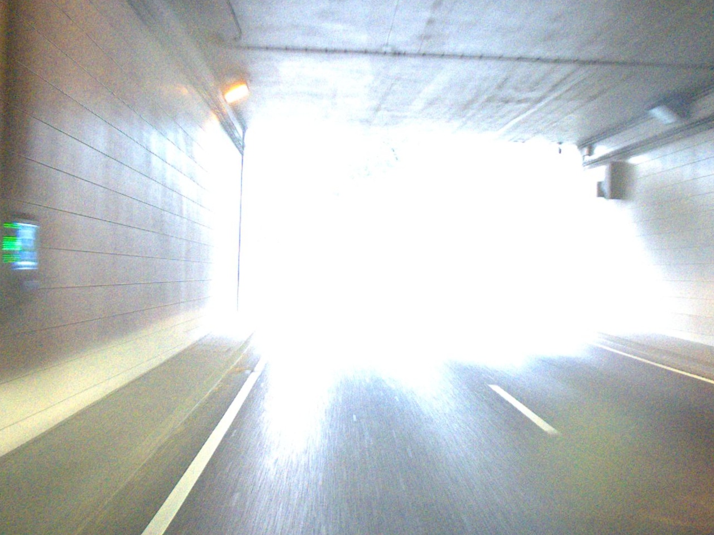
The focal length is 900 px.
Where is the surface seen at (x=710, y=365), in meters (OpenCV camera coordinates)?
(5.23, 1.38, 13.23)

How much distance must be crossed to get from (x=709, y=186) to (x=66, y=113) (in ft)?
40.2

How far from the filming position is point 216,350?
13916mm

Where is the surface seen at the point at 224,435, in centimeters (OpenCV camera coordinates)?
(-119, 144, 813)

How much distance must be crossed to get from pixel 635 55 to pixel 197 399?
8754 mm

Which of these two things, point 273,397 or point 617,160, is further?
point 617,160

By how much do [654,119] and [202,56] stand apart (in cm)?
909

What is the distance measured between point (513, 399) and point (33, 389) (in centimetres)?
546

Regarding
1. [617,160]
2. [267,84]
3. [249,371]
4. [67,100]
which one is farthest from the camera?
[617,160]

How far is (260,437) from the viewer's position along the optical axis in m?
8.04

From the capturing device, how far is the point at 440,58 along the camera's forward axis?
14715mm

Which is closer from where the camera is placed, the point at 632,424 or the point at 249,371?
the point at 632,424

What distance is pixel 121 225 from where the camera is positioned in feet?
30.3

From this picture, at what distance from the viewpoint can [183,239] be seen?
1319cm

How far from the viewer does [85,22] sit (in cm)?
776

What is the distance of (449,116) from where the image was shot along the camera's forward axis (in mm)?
20212

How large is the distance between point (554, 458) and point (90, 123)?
15.9 ft

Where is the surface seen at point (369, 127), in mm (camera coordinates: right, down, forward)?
(304, -3321, 22372)

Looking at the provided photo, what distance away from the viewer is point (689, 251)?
661 inches

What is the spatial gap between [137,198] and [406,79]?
757 cm

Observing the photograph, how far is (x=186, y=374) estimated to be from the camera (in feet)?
36.3

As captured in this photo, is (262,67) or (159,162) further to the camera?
(262,67)

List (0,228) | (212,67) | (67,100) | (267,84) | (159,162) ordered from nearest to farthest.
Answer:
1. (0,228)
2. (67,100)
3. (159,162)
4. (212,67)
5. (267,84)
